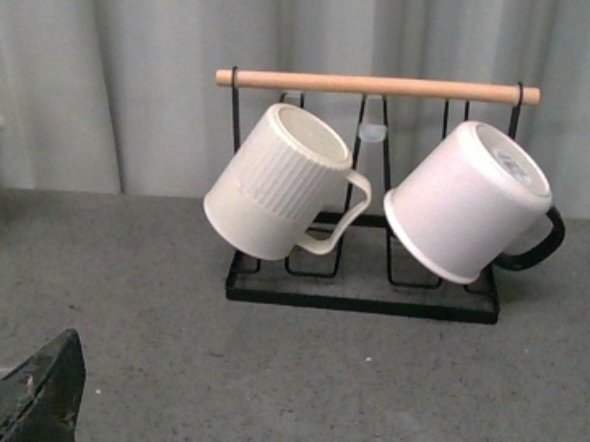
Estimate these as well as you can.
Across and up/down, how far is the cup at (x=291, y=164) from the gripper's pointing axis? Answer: 4mm left; 138mm down
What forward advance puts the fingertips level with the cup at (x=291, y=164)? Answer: Approx. 334mm
